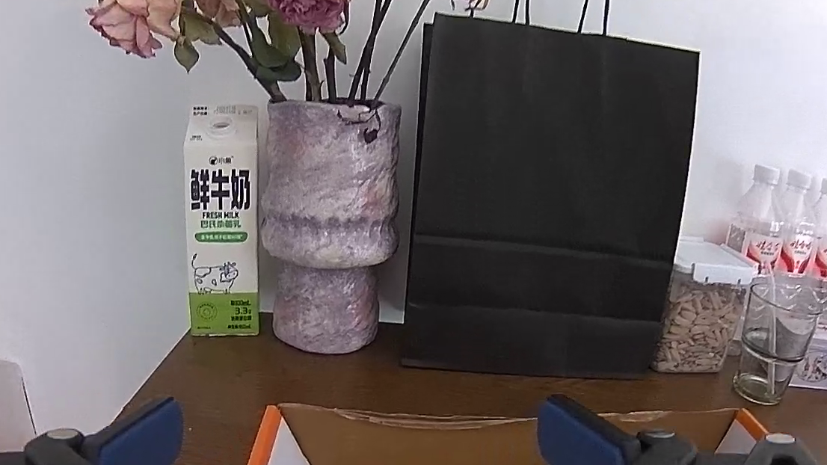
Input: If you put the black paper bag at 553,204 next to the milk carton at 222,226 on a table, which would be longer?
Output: black paper bag
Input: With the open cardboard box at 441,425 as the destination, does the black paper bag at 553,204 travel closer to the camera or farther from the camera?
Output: closer
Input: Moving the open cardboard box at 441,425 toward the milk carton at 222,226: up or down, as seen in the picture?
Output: up
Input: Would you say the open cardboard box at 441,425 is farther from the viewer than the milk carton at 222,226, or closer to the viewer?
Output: closer
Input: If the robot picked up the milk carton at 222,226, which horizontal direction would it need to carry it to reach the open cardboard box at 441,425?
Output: right
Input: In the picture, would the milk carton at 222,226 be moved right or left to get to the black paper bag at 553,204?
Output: right
